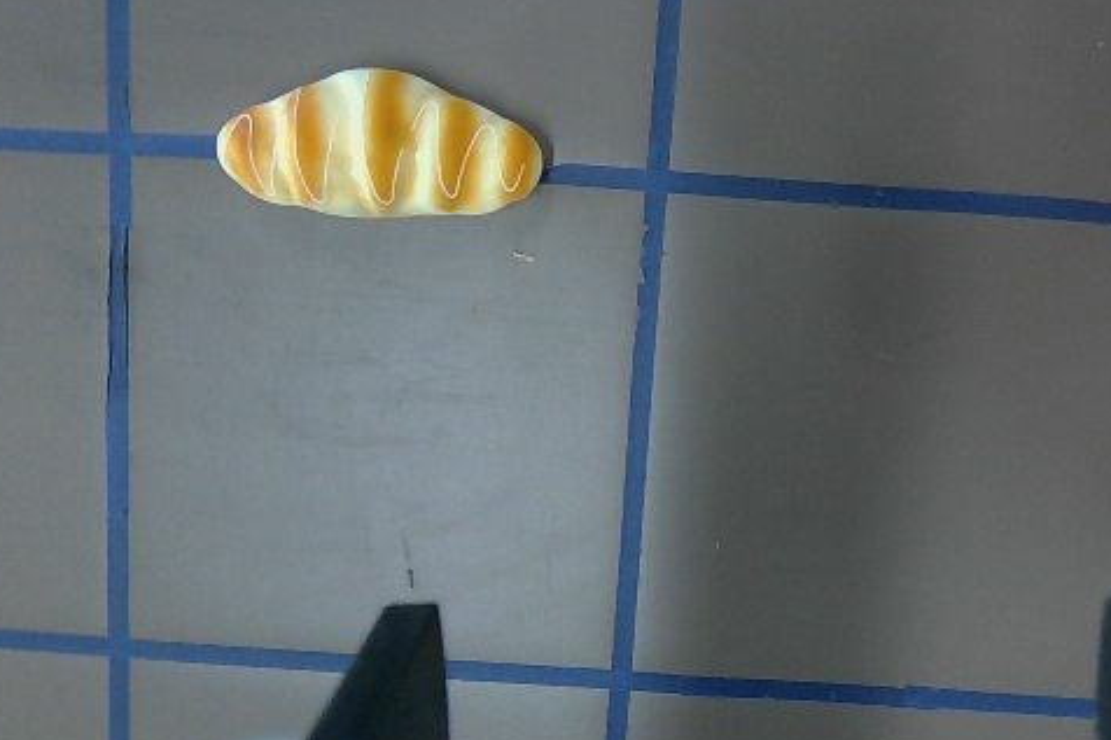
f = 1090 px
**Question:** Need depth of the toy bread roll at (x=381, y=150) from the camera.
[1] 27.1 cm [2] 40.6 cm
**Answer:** 2

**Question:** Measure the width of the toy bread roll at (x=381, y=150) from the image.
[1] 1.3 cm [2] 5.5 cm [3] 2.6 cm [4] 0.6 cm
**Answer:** 2

